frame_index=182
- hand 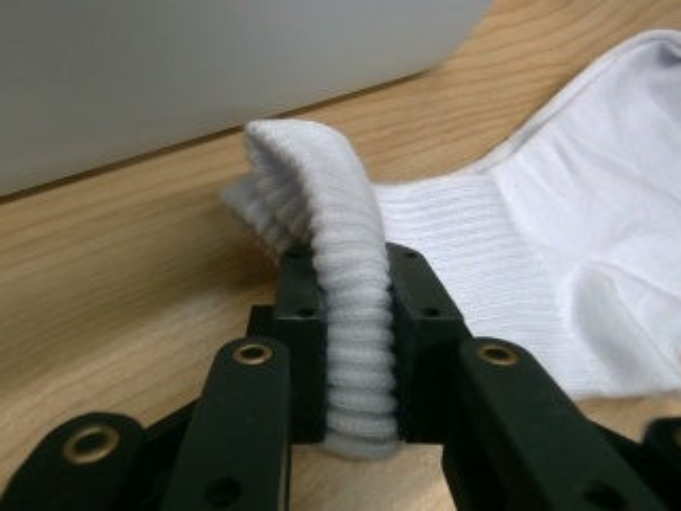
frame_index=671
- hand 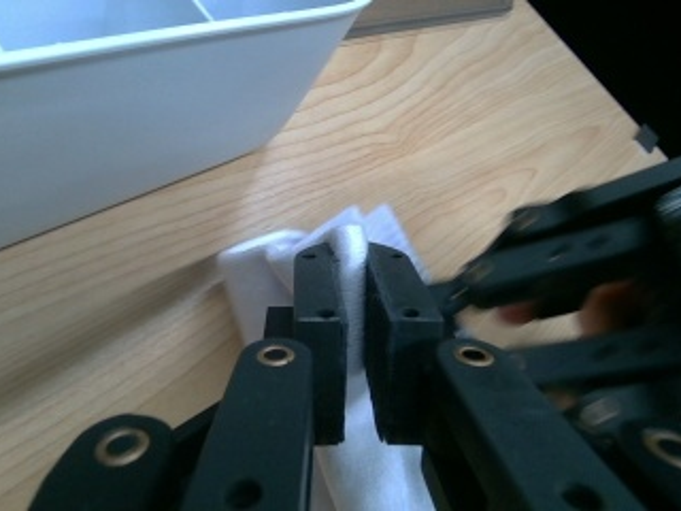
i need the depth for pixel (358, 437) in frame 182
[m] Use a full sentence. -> The distance between the lens and pixel (358, 437) in frame 182 is 0.084 m.
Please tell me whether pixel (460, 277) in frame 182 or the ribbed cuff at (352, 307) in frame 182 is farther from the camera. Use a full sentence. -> From the camera's viewpoint, the farther of pixel (460, 277) in frame 182 and the ribbed cuff at (352, 307) in frame 182 is pixel (460, 277) in frame 182.
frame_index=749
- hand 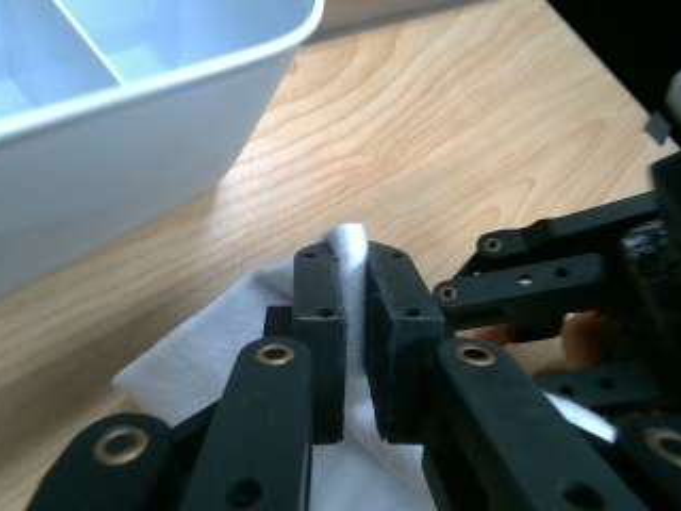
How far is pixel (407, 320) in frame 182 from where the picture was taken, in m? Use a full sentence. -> The photo places pixel (407, 320) in frame 182 at a depth of 0.078 m.
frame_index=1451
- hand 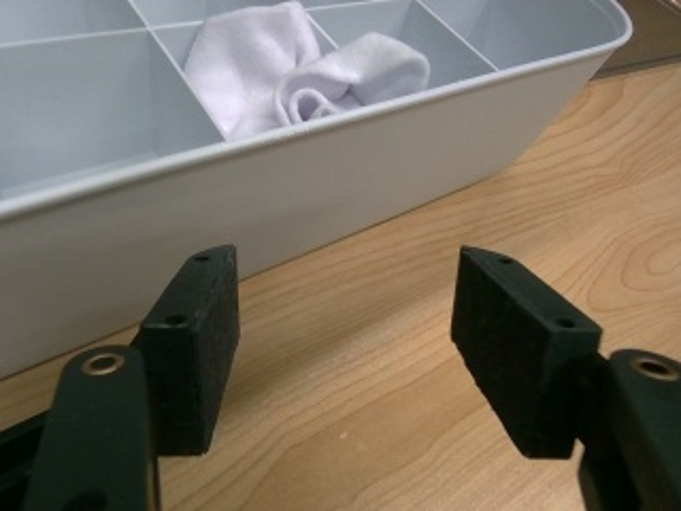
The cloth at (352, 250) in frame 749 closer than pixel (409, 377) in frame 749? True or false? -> False
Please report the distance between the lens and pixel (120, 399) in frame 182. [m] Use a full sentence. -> Relative to the camera, pixel (120, 399) in frame 182 sits at a depth of 0.144 m.
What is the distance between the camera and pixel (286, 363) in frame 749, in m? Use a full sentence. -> Along the camera's viewing axis, pixel (286, 363) in frame 749 is 0.069 m out.
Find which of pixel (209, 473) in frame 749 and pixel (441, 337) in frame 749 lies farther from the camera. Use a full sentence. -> Of pixel (209, 473) in frame 749 and pixel (441, 337) in frame 749, the more remote from the camera is pixel (441, 337) in frame 749.
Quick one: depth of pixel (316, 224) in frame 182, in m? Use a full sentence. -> The z-distance from the camera to pixel (316, 224) in frame 182 is 0.095 m.
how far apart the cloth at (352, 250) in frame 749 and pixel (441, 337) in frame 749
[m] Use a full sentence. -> The direct distance between the cloth at (352, 250) in frame 749 and pixel (441, 337) in frame 749 works out to 0.039 m.
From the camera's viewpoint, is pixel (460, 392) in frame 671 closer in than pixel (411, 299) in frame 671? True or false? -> True
